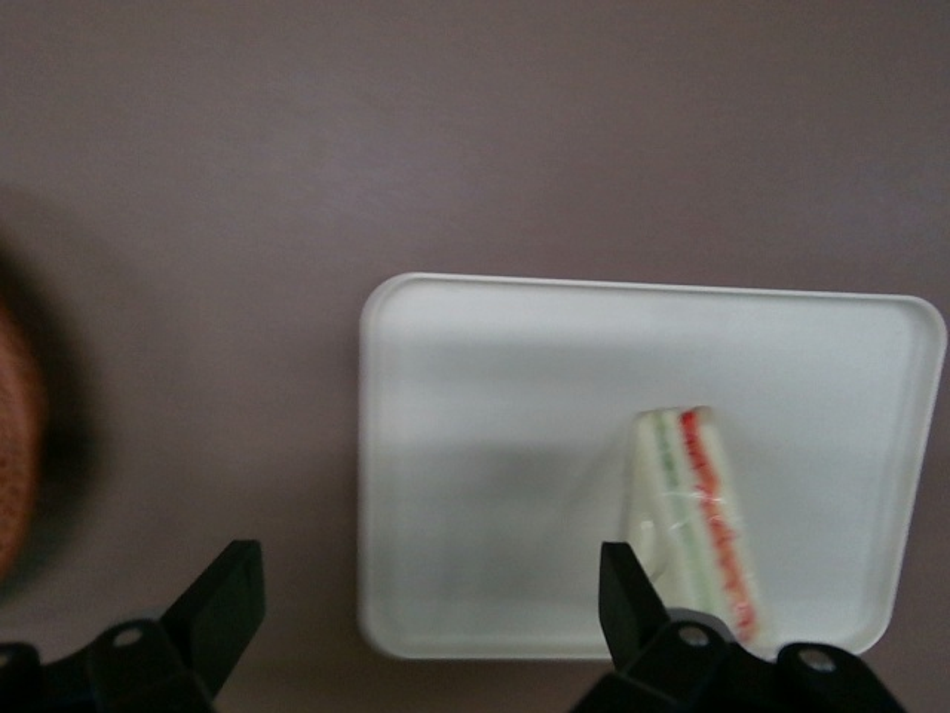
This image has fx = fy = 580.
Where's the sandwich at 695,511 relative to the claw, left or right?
right
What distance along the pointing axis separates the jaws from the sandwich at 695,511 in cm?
15.7
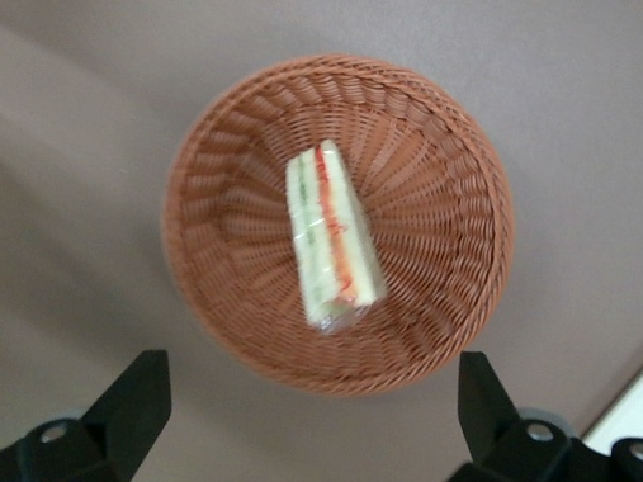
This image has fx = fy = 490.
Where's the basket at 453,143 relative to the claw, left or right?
right
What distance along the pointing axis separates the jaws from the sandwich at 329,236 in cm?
20.7
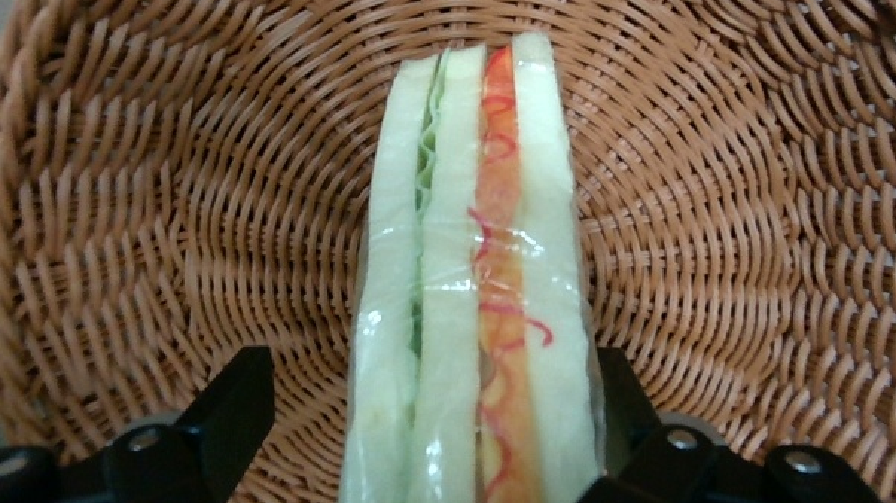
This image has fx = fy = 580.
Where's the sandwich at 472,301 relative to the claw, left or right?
right
